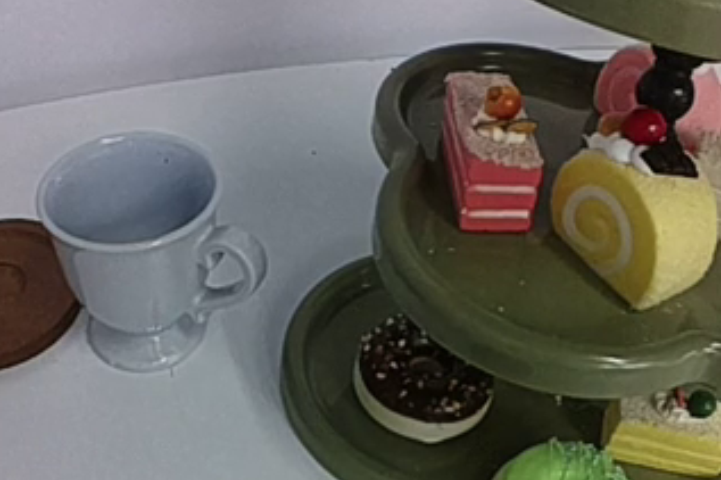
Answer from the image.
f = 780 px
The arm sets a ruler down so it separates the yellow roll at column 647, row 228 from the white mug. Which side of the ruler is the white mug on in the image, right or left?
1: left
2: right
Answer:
1
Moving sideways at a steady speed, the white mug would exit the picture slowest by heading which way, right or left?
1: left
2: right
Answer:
2
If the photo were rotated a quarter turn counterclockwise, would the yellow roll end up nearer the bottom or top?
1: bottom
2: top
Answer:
2
